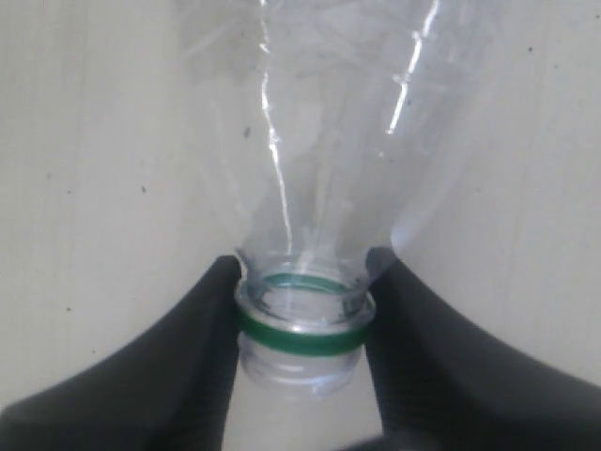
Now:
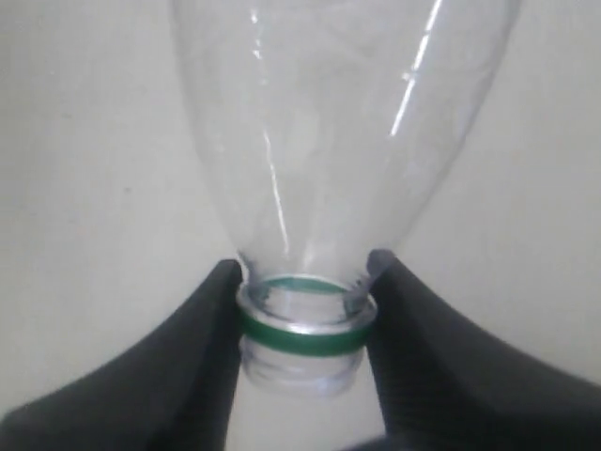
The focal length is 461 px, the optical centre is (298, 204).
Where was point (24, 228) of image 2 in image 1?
[44, 193]
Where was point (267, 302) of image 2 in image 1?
moved
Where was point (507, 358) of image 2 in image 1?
on the gripper
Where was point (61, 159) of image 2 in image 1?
[97, 63]
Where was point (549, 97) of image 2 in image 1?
out of view
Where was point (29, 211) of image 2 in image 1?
[50, 162]
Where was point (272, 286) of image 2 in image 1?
moved
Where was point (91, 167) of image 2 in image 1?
[153, 78]
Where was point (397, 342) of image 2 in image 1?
on the gripper
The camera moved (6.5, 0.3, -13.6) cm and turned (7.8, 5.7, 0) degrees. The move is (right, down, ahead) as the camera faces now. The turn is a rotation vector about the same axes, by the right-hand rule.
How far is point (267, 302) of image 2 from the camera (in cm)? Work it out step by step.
Match in image 1: it moved, so can't triangulate
Estimated depth ≈ 10.8 cm
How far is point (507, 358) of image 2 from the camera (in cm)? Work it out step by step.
Match in image 1: it moves with the camera, so can't triangulate
Estimated depth ≈ 7.5 cm
